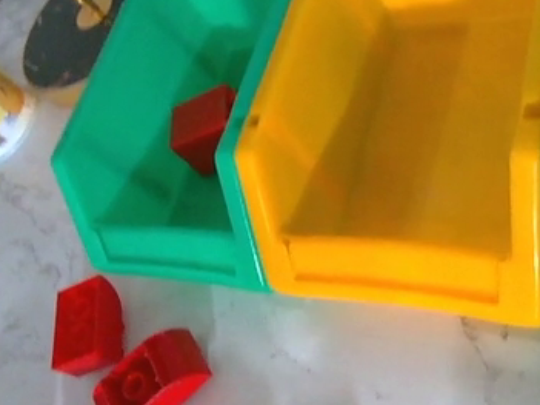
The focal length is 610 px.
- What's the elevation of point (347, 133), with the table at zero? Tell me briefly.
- Its height is 2.6 centimetres.
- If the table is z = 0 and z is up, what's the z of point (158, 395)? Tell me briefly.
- Its height is 2.3 centimetres.
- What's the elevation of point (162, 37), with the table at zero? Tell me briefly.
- Its height is 5.4 centimetres.
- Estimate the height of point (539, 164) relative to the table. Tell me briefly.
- Its height is 7.7 centimetres.
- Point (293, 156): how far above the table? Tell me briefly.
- Its height is 5.9 centimetres.
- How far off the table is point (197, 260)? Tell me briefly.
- Its height is 3.4 centimetres.
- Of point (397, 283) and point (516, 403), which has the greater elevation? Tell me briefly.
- Point (397, 283) is higher.
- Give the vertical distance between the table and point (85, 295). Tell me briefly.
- It's 2.2 centimetres up.
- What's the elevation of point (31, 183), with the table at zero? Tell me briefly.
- It's 0.0 centimetres up.
